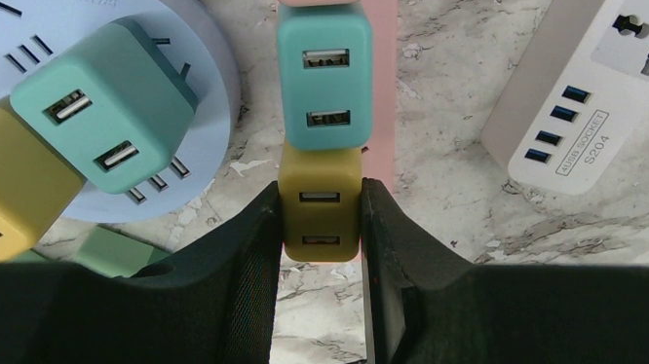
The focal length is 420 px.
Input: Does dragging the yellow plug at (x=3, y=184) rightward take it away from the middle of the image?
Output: No.
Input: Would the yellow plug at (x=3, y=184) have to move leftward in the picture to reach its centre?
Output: No.
